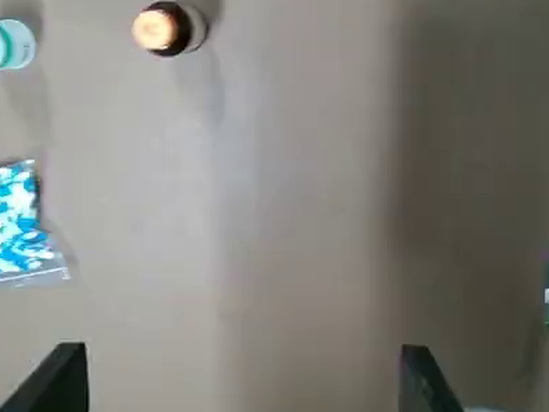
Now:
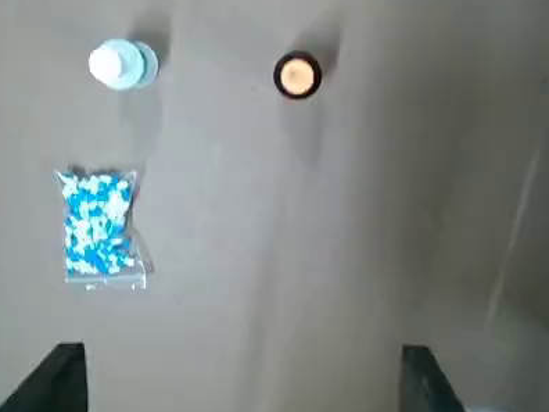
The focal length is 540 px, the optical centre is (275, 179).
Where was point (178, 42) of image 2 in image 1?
[51, 13]
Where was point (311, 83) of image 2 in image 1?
[172, 36]
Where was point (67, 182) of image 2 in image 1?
out of view
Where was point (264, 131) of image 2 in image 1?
[158, 96]
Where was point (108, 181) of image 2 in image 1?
[7, 173]
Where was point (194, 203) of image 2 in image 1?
[101, 184]
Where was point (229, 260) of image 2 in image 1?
[149, 239]
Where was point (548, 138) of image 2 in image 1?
[475, 57]
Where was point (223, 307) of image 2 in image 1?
[153, 289]
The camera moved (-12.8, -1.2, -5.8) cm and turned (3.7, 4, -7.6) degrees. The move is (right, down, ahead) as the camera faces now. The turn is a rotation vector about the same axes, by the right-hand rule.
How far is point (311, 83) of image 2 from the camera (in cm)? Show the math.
In image 1: (172, 36)
Lens distortion: small
With the camera's turn undone = (172, 36) rotated by (-3.7, -4, 7.6) degrees = (152, 56)
Parallax in x = 152 − 311 = -159 px
Pixels from centre = 152 − 275 = -123 px
Depth = (focal length × move right − pixels from centre × move ahead) ÷ parallax = (540 × (-12.8) − (-123) × (-5.8)) ÷ (-159) = (-6912 − 713.4) ÷ (-159) = -7625.4 ÷ (-159) = 48.0 cm
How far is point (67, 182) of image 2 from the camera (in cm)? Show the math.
In image 1: out of view, so can't triangulate
Estimated depth ≈ 58.7 cm
